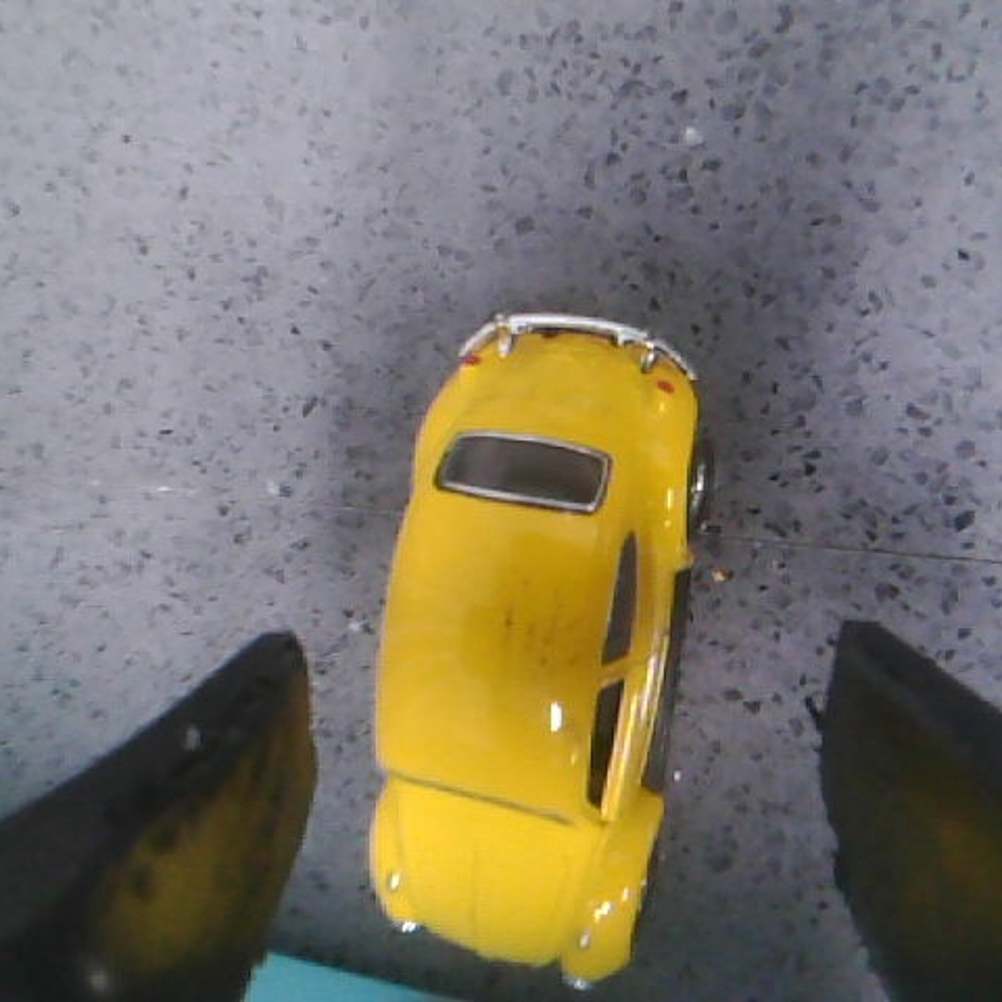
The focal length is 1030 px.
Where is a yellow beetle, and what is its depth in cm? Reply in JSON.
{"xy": [537, 604], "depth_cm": 14.1}
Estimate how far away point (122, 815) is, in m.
0.07
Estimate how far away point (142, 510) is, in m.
0.20
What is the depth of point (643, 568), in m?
0.15
